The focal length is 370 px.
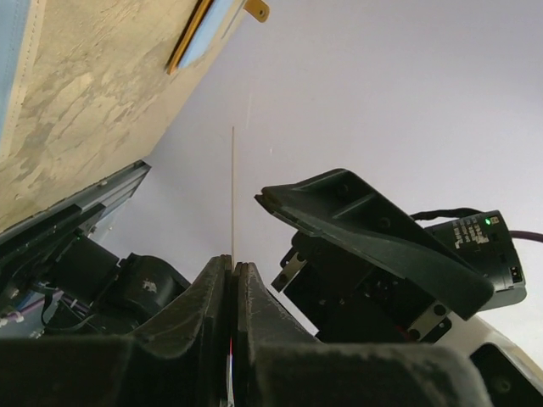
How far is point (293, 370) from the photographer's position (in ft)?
0.103

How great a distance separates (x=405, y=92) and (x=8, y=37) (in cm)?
63.4

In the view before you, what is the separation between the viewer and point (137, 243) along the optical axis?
2.307 ft

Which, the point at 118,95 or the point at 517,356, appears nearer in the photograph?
the point at 517,356

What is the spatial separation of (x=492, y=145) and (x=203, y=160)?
0.530m

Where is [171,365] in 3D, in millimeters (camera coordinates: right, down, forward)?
(-12, 19, 41)

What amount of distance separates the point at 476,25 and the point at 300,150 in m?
0.357

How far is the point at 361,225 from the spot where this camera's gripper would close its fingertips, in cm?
7.8

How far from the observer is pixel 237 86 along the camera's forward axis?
0.631 m

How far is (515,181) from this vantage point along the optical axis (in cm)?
70.1

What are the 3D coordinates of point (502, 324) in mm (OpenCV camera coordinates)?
(425, 223, 683)

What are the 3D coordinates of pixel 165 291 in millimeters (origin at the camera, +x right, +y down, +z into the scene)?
(-118, 97, 398)

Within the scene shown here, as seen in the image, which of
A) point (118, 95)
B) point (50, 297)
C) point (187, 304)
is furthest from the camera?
point (50, 297)

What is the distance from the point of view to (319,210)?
0.178 m

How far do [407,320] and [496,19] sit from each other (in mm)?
626

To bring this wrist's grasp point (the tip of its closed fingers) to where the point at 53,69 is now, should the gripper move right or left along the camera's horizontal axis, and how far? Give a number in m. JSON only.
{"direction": "left", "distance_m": 0.094}

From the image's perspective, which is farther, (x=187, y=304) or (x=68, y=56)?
(x=68, y=56)

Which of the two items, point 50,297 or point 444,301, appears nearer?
point 444,301

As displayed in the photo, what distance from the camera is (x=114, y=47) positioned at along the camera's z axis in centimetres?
22.4

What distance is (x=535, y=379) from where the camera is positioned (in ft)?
0.642

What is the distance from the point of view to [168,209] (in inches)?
27.06

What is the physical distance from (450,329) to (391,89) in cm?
52.5

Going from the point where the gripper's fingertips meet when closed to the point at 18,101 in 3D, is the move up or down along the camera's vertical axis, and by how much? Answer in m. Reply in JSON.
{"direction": "up", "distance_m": 0.073}

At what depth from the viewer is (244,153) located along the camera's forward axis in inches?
26.16

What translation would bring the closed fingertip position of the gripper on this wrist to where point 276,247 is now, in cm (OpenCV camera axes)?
(2.3, 6.0, 56.8)

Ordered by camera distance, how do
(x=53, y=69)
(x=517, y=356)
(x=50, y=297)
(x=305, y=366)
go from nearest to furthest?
(x=305, y=366) < (x=53, y=69) < (x=517, y=356) < (x=50, y=297)

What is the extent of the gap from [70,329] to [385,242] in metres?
0.343
